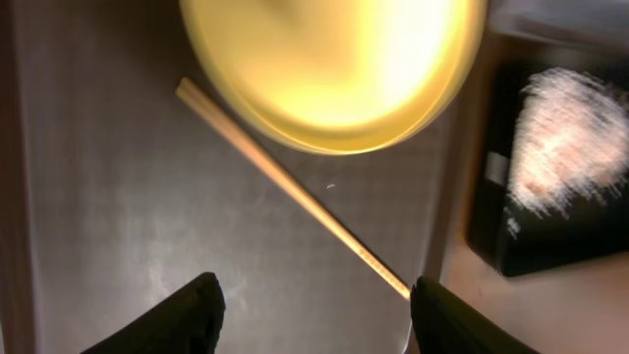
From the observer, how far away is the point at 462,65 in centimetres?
24.3

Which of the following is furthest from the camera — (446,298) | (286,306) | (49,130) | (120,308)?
(286,306)

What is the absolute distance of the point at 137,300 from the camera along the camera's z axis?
7.90 inches

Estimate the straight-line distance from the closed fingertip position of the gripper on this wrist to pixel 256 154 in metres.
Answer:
0.127

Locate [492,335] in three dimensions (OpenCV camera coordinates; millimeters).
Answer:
(34, 30, 61)

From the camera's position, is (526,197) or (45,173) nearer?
(45,173)

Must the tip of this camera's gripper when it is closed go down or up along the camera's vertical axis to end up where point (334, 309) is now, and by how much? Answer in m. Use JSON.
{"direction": "down", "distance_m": 0.072}

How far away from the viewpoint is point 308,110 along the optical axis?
0.210 m

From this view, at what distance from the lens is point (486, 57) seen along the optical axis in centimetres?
25.1

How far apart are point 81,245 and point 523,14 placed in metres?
0.353

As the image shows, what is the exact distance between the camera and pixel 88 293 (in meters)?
0.190

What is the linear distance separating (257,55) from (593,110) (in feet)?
1.072

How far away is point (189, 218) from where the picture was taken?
201 millimetres

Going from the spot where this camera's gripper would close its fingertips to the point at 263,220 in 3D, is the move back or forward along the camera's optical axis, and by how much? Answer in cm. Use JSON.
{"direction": "forward", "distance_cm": 12.3}

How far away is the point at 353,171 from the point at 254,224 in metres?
0.080

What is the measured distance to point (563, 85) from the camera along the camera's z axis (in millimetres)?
288

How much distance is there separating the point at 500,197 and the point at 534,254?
0.105 metres

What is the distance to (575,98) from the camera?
29.7 cm

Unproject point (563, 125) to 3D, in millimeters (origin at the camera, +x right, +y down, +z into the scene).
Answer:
(232, -49, 298)

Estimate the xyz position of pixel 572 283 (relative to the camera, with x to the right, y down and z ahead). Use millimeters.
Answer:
(300, 125, 372)

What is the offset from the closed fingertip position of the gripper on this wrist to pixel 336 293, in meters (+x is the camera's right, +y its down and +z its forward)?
(0.016, 0.058, 0.157)

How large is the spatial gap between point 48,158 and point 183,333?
154 millimetres

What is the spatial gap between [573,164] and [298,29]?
0.998 feet

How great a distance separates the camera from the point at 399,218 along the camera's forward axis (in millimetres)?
257

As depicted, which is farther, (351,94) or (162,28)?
(351,94)

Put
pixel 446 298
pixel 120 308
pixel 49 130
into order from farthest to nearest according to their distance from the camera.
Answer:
pixel 120 308 → pixel 49 130 → pixel 446 298

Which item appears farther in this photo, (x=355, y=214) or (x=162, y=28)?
(x=355, y=214)
